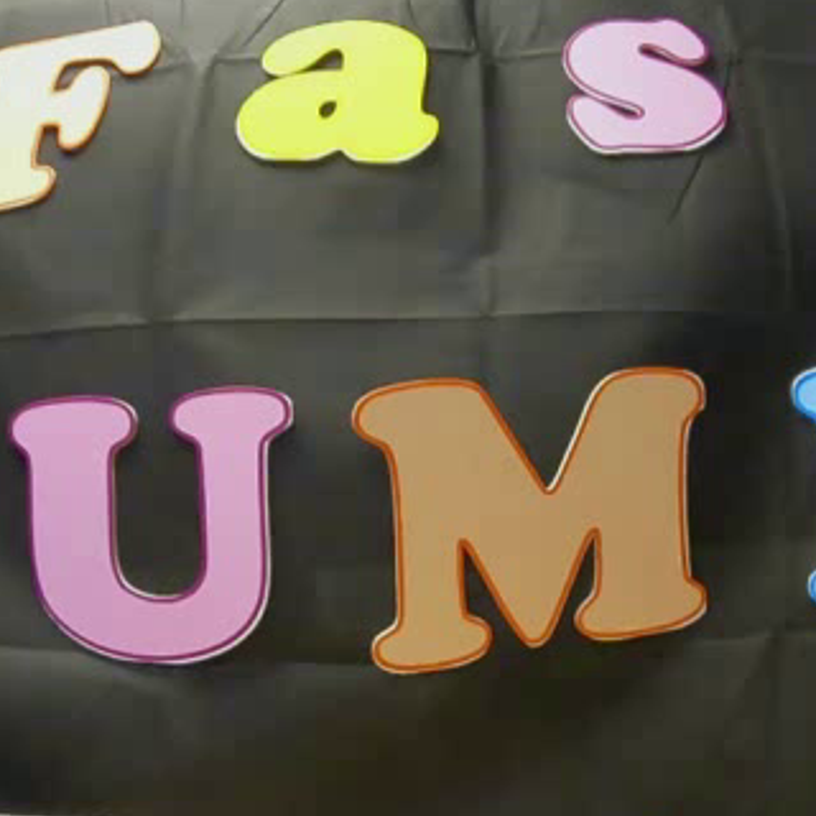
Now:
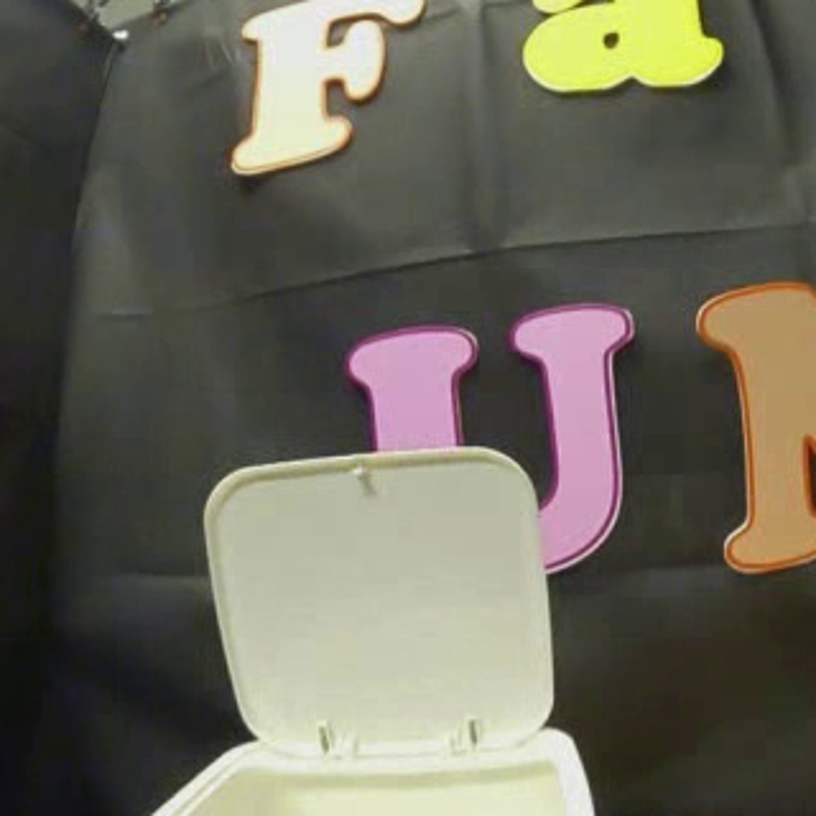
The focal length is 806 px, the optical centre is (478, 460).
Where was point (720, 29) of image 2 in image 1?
[442, 106]
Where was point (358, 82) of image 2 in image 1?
[72, 131]
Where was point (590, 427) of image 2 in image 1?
[241, 514]
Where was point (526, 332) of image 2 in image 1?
[185, 411]
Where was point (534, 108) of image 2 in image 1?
[235, 173]
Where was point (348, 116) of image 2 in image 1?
[55, 164]
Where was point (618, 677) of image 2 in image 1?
[267, 768]
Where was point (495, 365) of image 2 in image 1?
[153, 443]
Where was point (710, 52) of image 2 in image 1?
[424, 129]
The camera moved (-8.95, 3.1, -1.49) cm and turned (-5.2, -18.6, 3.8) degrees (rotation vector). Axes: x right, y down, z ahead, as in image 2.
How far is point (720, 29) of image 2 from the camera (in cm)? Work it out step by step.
Match in image 1: (442, 106)
Lens distortion: too large to triangulate
Depth ≈ 75.7 cm
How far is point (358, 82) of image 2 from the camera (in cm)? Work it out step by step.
Match in image 1: (72, 131)
Lens distortion: too large to triangulate
Depth ≈ 89.2 cm
